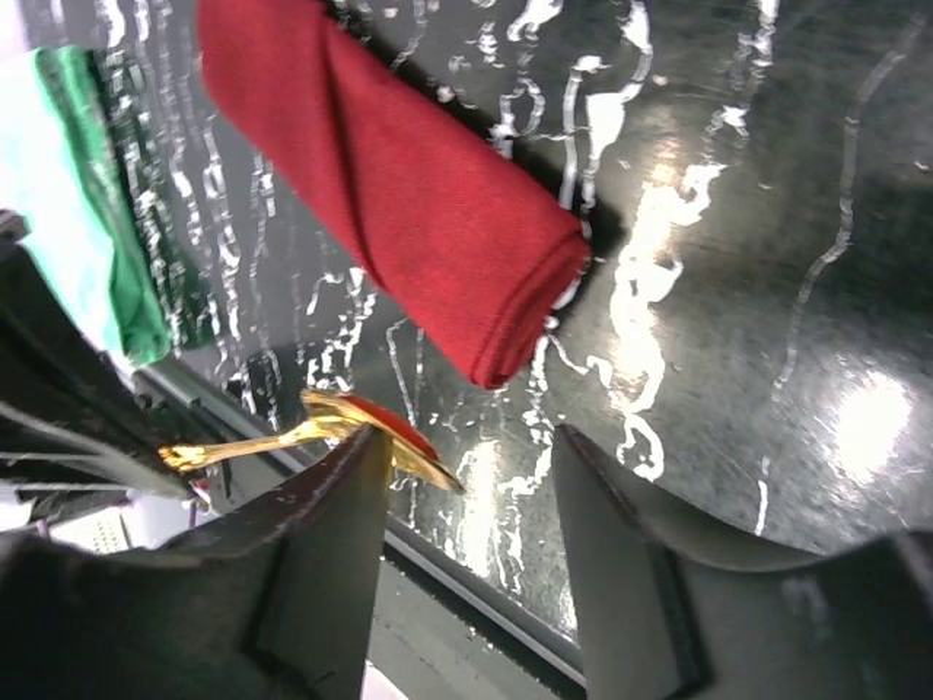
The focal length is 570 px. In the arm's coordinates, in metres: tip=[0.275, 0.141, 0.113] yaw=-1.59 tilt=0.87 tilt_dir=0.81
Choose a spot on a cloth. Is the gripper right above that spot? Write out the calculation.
Cloth: pixel (448, 225)
Spot straight below the gripper: (642, 341)
Error right in the image: about -0.084 m
Error up in the image: about 0.041 m
Image right, in the arm's axes = (cos(yaw), sin(yaw)) = (cos(-1.59), sin(-1.59)) = (-0.019, -1.000)
Image up, in the arm's axes = (-sin(yaw), cos(yaw)) = (1.000, -0.019)
Move = error right * image right + error up * image up = -0.084 * (-0.019, -1.000) + 0.041 * (1.000, -0.019) = (0.043, 0.083) m
New position = tip + move = (0.275, 0.141) + (0.043, 0.083) = (0.318, 0.224) m
Length of the move = sqrt(0.043^2 + 0.083^2) = 0.093 m
Lined up (within 0.02 m)? 0.093 >= 0.02, so no
